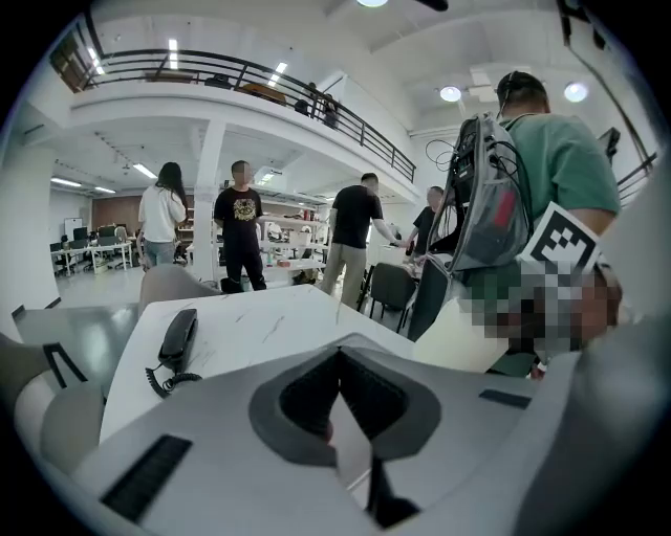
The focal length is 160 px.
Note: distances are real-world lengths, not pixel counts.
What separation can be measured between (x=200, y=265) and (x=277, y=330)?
2.081 meters

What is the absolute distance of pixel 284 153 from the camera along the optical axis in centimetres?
292.4

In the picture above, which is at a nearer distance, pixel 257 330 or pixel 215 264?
pixel 257 330

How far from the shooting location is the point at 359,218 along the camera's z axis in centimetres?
151.5

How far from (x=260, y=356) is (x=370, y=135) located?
4.396 meters

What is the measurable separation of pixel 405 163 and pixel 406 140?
36.90 inches

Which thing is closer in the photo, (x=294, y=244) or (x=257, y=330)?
(x=257, y=330)

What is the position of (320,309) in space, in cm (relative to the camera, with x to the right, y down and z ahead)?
(-5.0, 15.4, 56.3)

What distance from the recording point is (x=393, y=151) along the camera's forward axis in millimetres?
3603

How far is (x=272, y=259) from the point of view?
284.8cm

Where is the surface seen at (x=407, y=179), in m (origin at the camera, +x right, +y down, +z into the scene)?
(2.063, -2.483, 3.890)

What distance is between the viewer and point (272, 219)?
2251 millimetres

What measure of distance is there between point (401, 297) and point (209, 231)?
235.9cm

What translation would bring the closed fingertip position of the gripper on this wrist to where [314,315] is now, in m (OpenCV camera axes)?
(-0.075, 0.109, 0.405)

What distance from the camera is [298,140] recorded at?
79.96 inches

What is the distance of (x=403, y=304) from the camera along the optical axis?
1.358 meters

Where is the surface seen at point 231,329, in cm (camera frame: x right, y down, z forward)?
(-28.1, 17.0, 37.2)

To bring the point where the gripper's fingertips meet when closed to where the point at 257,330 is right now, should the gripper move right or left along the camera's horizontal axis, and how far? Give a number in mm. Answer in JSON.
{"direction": "left", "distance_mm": 219}

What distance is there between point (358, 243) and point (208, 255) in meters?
1.913

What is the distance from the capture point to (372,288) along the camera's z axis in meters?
1.563

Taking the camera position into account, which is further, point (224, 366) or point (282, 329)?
point (282, 329)

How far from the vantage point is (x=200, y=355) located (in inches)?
10.16

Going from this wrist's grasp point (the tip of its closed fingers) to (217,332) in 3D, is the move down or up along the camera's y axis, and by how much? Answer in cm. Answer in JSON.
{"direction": "down", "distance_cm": 11.9}

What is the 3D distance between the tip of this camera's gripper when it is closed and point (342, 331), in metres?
0.365

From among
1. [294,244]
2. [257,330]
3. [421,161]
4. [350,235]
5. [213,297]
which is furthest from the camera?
[421,161]

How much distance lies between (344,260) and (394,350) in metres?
1.339

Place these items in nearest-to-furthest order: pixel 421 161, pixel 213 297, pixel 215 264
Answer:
pixel 213 297
pixel 215 264
pixel 421 161
